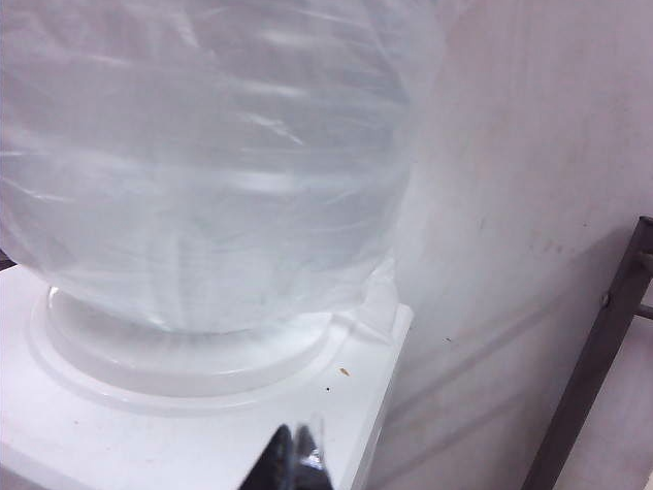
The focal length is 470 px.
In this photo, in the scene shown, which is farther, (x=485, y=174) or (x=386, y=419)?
(x=386, y=419)

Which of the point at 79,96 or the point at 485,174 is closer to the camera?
the point at 79,96

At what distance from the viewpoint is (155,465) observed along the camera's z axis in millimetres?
227

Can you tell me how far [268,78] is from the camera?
0.584 ft

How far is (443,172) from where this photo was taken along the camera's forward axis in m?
0.414

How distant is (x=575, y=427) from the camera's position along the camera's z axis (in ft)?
1.348

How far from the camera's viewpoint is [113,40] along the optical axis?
6.57 inches

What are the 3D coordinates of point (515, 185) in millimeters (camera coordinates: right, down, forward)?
(159, -50, 394)

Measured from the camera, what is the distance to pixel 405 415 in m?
0.500

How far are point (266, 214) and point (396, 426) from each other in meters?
0.381

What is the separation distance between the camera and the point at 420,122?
24.9cm

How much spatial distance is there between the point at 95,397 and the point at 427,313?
0.985 feet

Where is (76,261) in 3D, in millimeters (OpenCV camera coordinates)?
(-109, 7, 207)

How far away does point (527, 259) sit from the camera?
16.04 inches

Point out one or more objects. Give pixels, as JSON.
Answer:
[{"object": "big clear water bottle", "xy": [204, 153]}]

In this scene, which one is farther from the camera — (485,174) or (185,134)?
(485,174)

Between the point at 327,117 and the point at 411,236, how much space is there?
262mm

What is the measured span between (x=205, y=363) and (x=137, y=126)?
0.146 meters
